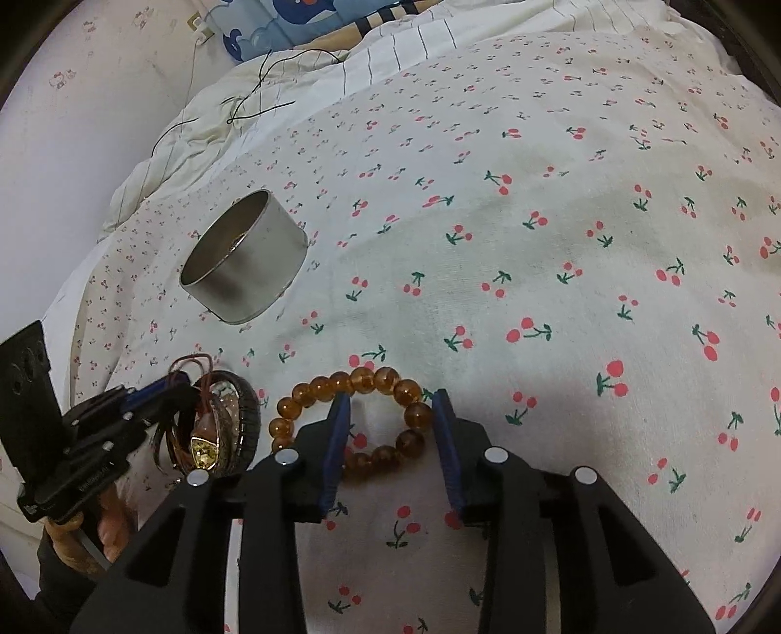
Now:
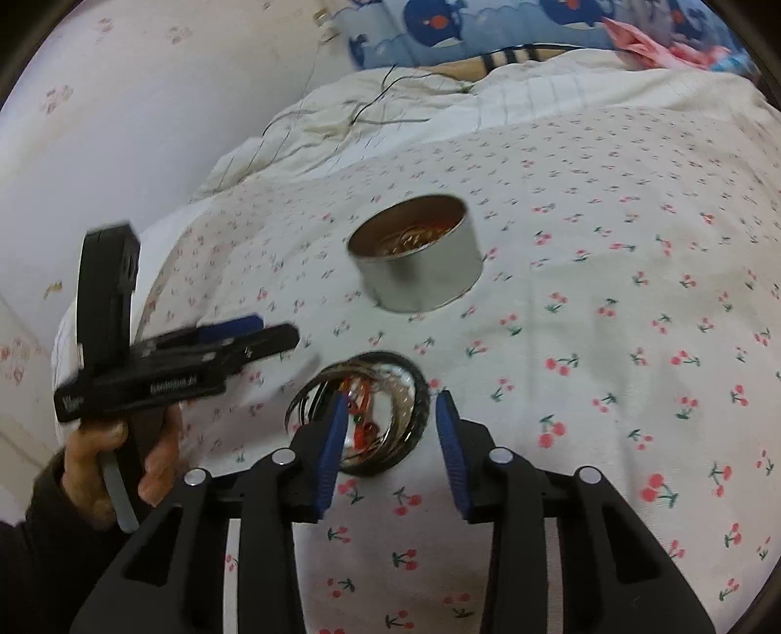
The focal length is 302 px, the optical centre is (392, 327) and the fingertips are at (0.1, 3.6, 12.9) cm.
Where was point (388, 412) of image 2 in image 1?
[220, 431]
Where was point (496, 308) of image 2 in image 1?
[300, 306]
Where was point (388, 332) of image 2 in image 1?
[225, 348]
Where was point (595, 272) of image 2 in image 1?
[401, 239]
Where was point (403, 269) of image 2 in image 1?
[218, 284]
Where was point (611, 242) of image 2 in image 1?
[427, 197]
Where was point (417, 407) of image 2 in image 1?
[241, 422]
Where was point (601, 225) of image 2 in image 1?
[424, 175]
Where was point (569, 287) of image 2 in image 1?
[371, 266]
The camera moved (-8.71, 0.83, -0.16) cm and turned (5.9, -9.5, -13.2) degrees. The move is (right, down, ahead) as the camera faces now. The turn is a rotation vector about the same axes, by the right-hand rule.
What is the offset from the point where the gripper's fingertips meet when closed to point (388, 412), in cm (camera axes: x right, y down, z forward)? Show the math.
In image 1: (220, 431)
Lens distortion: too large to triangulate
Estimated depth ≈ 17.4 cm
Right of the camera ≈ -0.2 cm
Down from the camera ≈ 5.1 cm
From the fingertips = (right, down, depth) − fingertips = (-0.2, 5.1, 17.4) − (0.1, 3.6, 12.9) = (-0.3, 1.5, 4.5) cm
Would the fingertips close on that exact spot? no
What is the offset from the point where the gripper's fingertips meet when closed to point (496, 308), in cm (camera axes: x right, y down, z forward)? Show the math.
In image 1: (300, 306)
Lens distortion: small
Without the rotation = (300, 306) rotated by (-5.9, 9.5, 13.2) degrees = (356, 323)
Disparity in x = 356 − 496 = -140 px
Pixels from centre = 356 − 392 = -36 px
Depth = (focal length × move right − pixels from centre × move ahead) / disparity = (302 × (-8.71) − (-36) × (-0.16)) / (-140) = (-2630.42 − 5.76) / (-140) = -2636.18 / (-140) = 18.8 cm
Right of the camera ≈ 6.9 cm
Down from the camera ≈ -1.2 cm
From the fingertips = (right, down, depth) − fingertips = (6.9, -1.2, 18.8) − (0.1, 3.6, 12.9) = (6.8, -4.8, 5.9) cm
Would the fingertips close on that exact spot? no
